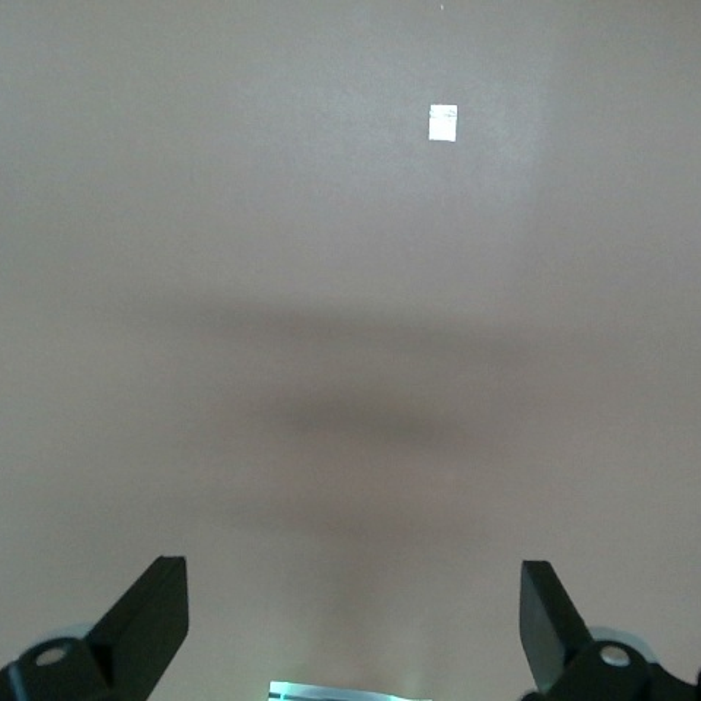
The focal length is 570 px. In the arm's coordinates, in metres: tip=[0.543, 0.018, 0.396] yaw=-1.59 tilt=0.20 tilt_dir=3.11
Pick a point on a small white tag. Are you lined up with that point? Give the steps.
Small white tag: pixel (443, 116)
Where the gripper would land: (381, 303)
Gap right in the picture: about 0.059 m
Gap up in the picture: about 0.168 m
Picture right, in the arm's axes = (cos(yaw), sin(yaw)) = (cos(-1.59), sin(-1.59)) = (-0.019, -1.000)
Picture up, in the arm's axes = (-sin(yaw), cos(yaw)) = (1.000, -0.019)
Move = gap right * picture right + gap up * picture up = 0.059 * (-0.019, -1.000) + 0.168 * (1.000, -0.019) = (0.167, -0.062) m
Target = tip + move = (0.543, 0.018) + (0.167, -0.062) = (0.710, -0.044) m
Distance to move = sqrt(0.167^2 + (-0.062)^2) = 0.178 m
Lined up (within 0.02 m)? 0.178 >= 0.02, so no
